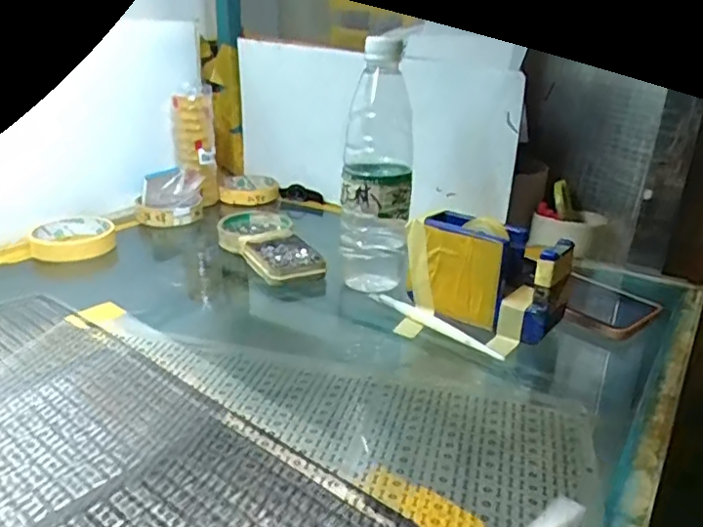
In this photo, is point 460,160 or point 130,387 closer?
point 130,387

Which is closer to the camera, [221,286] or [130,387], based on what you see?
[130,387]

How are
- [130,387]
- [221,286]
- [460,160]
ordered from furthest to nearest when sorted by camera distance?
1. [221,286]
2. [460,160]
3. [130,387]

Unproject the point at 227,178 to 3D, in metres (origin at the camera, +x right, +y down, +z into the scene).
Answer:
(-0.193, -0.133, 0.931)

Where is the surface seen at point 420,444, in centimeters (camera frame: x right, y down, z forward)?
(4.1, 10.9, 36.0)

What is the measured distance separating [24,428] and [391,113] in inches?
14.90

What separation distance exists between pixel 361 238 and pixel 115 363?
24.5 centimetres

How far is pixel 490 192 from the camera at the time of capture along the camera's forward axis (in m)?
0.733

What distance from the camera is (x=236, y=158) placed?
924 millimetres

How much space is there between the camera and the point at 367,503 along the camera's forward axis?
0.313 meters

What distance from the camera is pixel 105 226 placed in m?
0.704

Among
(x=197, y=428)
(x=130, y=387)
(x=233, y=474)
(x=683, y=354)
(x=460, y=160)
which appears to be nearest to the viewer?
(x=233, y=474)

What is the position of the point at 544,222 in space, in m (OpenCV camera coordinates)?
(0.236, -0.050, 0.731)

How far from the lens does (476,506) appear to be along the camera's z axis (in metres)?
0.314

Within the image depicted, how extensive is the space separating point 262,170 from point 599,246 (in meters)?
0.501

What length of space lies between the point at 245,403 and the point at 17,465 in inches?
5.26

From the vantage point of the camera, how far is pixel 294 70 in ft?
2.502

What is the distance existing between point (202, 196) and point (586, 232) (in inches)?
19.54

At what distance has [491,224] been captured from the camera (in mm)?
495

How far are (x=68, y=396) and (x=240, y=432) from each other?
0.125m

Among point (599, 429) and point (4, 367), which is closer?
point (599, 429)

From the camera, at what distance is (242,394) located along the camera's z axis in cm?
40.5

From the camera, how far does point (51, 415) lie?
37.9cm
